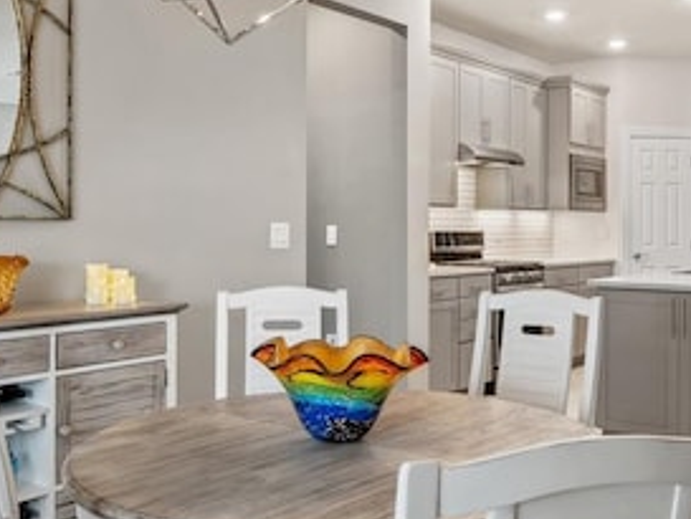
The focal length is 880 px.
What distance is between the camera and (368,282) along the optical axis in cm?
542

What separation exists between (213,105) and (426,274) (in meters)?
1.89

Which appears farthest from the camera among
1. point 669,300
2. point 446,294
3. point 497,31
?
point 497,31

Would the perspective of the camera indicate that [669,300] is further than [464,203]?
No

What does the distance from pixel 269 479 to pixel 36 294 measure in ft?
6.94

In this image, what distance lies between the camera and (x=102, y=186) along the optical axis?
3.60 metres

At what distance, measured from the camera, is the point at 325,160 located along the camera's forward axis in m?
5.75

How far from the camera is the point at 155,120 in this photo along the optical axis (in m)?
3.80

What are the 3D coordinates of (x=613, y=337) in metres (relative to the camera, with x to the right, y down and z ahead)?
(1.56, 0.45, 5.00)

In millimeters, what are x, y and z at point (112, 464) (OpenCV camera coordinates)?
(-430, 381, 1688)

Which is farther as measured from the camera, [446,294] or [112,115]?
[446,294]

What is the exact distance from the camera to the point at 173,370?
3386mm

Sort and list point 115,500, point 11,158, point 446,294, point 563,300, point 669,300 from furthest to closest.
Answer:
point 446,294 > point 669,300 > point 11,158 > point 563,300 > point 115,500

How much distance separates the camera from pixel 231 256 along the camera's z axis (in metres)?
4.12

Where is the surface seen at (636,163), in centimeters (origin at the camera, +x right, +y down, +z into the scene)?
(277, -92, 813)

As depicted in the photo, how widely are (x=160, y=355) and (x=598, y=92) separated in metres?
5.96

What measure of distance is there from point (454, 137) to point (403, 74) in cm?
134

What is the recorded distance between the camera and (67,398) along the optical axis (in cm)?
302

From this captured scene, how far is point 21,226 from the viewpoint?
3.35m

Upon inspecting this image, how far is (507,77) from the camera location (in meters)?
7.13

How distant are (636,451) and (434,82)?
5577 millimetres

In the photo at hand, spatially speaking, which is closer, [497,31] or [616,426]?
[616,426]

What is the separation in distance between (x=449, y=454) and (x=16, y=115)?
2318 mm
